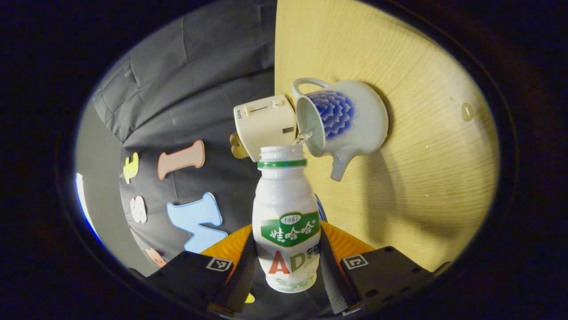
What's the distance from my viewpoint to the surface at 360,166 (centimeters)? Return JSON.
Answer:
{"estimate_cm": 19.1}
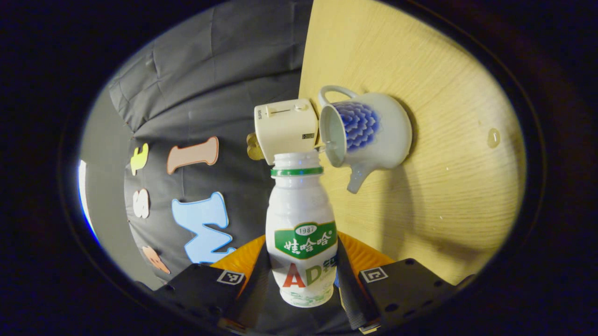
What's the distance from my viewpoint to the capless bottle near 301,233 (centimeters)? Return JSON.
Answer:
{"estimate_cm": 9.4}
